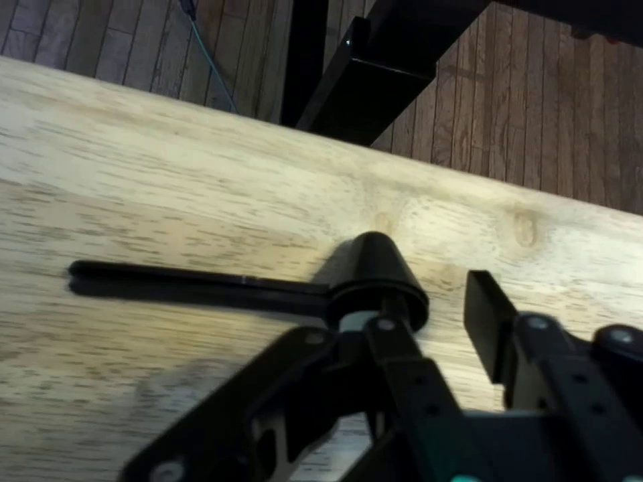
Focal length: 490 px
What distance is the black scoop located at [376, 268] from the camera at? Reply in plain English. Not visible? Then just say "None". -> That's 16.2 cm.
